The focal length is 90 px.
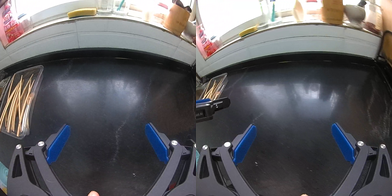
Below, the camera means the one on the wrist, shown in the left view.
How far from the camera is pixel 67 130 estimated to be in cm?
11.5

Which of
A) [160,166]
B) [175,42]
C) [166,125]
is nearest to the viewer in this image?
[160,166]

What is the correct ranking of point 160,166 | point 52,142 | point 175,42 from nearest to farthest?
point 52,142 → point 160,166 → point 175,42

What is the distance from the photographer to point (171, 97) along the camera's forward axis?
268 millimetres

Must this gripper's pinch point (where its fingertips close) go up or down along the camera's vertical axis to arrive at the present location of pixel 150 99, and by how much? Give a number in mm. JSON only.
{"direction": "up", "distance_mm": 32}

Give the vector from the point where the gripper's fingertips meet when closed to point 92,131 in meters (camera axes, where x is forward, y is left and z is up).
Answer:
(0.098, 0.027, -0.050)

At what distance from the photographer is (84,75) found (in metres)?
0.32

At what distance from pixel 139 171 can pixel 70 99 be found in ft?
0.94

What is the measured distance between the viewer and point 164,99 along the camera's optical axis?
0.27 m

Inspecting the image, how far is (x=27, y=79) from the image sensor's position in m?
0.32

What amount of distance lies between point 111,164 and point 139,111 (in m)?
0.17

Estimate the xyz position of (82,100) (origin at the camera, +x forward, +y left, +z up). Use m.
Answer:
(0.271, 0.046, -0.009)

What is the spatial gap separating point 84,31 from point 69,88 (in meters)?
0.22

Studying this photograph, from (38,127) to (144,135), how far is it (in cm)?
31.0

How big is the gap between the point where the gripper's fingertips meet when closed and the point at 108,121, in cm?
11.4

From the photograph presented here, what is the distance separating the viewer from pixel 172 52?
0.991 feet

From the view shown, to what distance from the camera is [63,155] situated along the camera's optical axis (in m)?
0.20

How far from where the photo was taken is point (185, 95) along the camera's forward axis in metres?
0.27

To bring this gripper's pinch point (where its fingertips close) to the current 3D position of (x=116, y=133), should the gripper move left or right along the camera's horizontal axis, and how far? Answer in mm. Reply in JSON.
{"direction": "right", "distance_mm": 36}

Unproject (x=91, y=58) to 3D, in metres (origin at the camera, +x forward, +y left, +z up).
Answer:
(0.368, 0.029, 0.169)

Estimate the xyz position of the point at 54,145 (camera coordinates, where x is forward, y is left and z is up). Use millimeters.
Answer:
(76, 44, -47)

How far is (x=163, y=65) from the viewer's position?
35.5cm

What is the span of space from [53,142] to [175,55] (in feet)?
1.84

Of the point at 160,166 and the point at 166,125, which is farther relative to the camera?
the point at 166,125

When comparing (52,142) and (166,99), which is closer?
(52,142)

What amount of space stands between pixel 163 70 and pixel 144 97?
0.21 metres

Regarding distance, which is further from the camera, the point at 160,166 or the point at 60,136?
the point at 160,166
